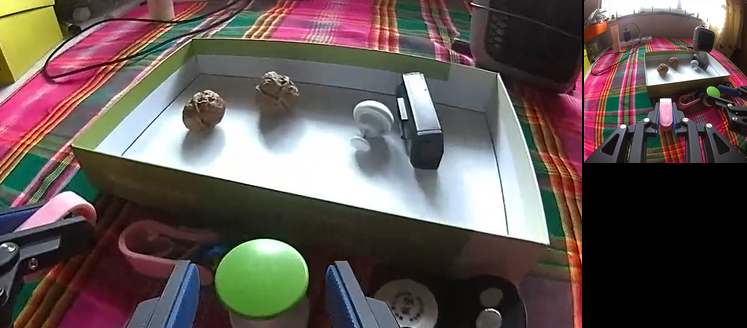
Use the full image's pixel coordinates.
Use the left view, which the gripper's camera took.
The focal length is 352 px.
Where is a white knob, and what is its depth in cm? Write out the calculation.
Location: (373, 119)
Edge pixels: (373, 100), (373, 137)
Size in pixels = 137 - 100 = 37 px
Actual size ≈ 2.1 cm
Depth = focal length × actual size / size in pixels = 352 × 2.1 / 37 = 20.0 cm
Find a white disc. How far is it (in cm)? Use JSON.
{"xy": [407, 304], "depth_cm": 11.6}
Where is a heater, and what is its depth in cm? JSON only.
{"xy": [533, 16], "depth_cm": 19.8}
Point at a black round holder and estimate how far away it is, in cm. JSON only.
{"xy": [490, 313], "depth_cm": 9.9}
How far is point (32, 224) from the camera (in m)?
0.137
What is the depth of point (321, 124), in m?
0.221
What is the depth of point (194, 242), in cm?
15.3
